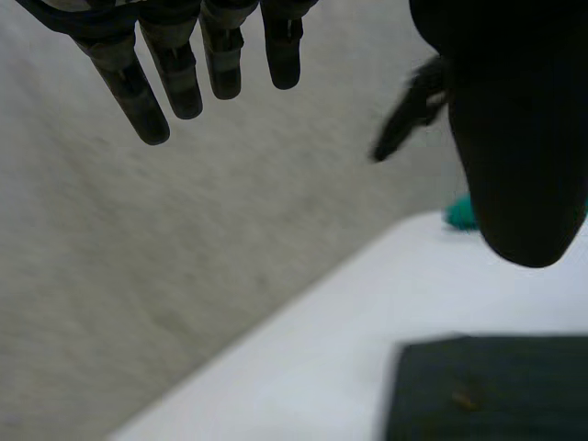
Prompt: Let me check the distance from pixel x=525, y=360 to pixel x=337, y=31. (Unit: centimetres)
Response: Roughly 84.9 cm in a straight line.

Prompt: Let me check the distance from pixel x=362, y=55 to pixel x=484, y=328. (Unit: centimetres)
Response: Roughly 78.5 cm in a straight line.

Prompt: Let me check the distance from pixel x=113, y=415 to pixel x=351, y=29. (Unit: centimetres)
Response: Roughly 97.9 cm in a straight line.

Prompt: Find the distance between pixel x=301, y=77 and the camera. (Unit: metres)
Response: Depth: 0.823 m.

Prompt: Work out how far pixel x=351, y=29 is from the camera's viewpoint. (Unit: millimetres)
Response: Pixel x=351, y=29 sits about 926 mm away.

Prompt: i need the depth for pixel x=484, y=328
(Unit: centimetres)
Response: About 37.2 cm.

